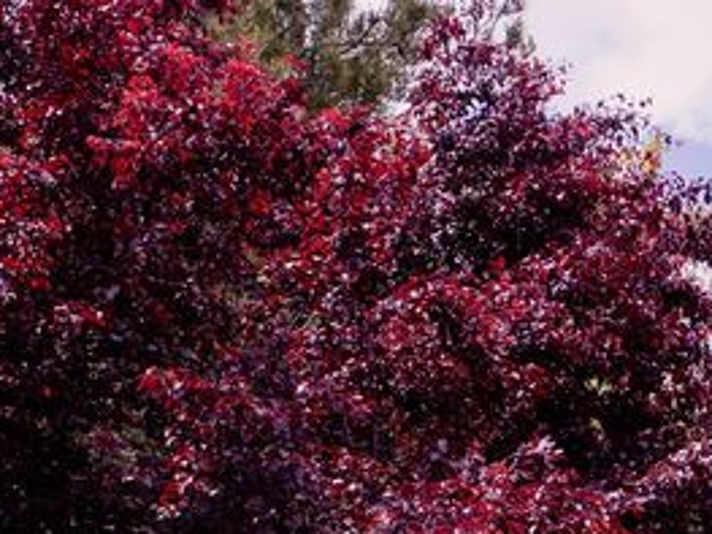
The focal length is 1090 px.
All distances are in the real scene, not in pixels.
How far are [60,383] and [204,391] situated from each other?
36.0 inches

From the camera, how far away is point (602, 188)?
849cm

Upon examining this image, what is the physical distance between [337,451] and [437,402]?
946 mm

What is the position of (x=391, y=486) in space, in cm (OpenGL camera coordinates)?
(21, -131, -647)

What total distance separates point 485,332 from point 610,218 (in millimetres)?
2000

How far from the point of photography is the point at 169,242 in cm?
711

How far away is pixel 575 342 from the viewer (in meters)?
7.15

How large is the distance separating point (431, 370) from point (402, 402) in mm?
458

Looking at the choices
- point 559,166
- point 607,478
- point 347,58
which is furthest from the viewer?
point 347,58

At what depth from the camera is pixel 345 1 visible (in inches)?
711

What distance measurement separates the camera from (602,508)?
5565mm

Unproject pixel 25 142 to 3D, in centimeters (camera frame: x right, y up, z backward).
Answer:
(-236, 89, -775)

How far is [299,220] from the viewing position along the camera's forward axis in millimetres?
8316

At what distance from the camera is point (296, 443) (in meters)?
6.24

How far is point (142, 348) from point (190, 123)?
1.76 m

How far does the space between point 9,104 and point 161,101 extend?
1498 mm

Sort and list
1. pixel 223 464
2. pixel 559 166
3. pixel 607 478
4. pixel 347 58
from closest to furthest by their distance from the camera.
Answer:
pixel 223 464 < pixel 607 478 < pixel 559 166 < pixel 347 58

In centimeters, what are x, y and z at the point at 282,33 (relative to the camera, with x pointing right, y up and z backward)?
(-117, 366, -1756)

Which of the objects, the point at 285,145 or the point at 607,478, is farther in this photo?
the point at 285,145

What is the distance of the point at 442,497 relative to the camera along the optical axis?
19.1 ft

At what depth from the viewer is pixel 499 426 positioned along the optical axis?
7448 millimetres

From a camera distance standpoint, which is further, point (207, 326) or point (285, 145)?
point (285, 145)

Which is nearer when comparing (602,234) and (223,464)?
(223,464)
